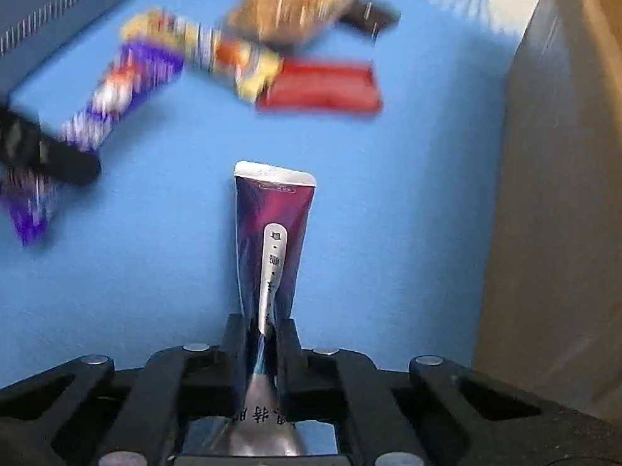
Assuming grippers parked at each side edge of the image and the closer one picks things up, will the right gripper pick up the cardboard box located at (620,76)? Yes
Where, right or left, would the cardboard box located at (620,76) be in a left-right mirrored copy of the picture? Left
